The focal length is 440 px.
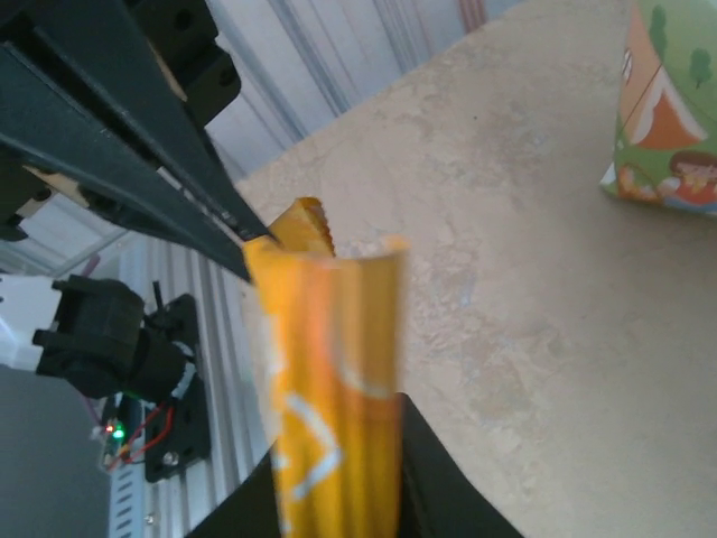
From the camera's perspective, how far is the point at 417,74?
0.569 meters

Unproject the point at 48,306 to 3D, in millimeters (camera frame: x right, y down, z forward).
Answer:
(-244, 32, 347)

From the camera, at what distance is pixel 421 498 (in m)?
0.060

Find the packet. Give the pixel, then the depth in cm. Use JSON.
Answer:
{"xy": [336, 359], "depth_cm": 6.4}

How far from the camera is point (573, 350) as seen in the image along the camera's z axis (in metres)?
0.319

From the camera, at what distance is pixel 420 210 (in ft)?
1.472

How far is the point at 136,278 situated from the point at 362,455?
61.1cm

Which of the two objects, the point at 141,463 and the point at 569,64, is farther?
the point at 569,64

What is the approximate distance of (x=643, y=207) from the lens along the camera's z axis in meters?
0.351

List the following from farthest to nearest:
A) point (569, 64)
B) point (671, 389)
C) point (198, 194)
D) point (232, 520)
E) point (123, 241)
point (123, 241) → point (569, 64) → point (671, 389) → point (198, 194) → point (232, 520)

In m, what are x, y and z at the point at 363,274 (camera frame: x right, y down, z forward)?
(0.001, 0.001, 0.063)

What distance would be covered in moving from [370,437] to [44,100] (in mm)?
98

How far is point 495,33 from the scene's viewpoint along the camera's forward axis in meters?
0.542

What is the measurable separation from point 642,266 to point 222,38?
1.704 feet

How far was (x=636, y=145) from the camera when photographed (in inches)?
11.57

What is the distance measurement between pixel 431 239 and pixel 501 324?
11.1 cm

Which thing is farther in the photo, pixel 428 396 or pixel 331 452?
pixel 428 396

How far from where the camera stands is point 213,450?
407 mm
